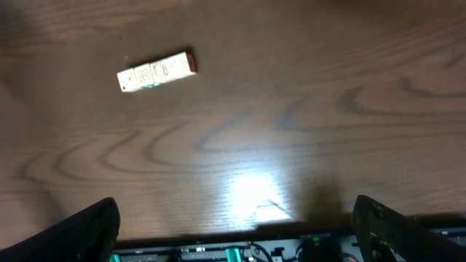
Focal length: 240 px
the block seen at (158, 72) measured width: 33 mm
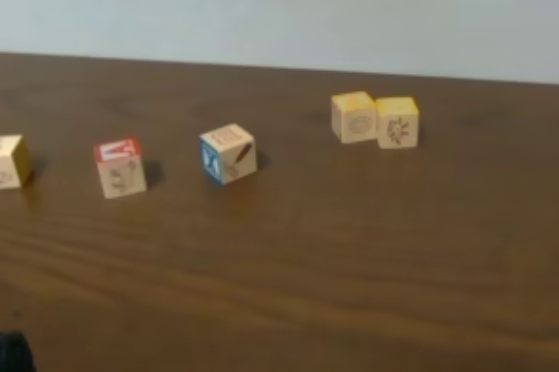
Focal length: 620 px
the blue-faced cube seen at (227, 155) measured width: 38 mm
